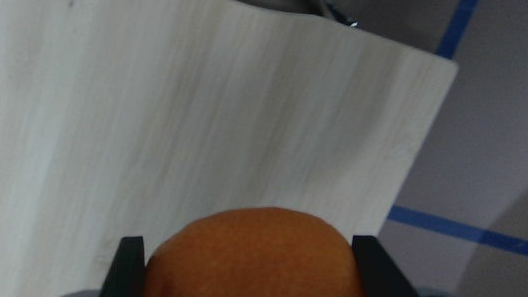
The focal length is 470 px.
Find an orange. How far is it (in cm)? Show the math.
Location: (242, 270)
Opposite edges: (147, 269), (356, 269)
Size in the image = 356 - 147 = 209 px
Real size: about 6.4 cm
Depth = focal length * real size / size in the image = 470 * 6.4 / 209 = 14.4 cm
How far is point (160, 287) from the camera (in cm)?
13.8
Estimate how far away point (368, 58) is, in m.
0.243
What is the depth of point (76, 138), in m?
0.247
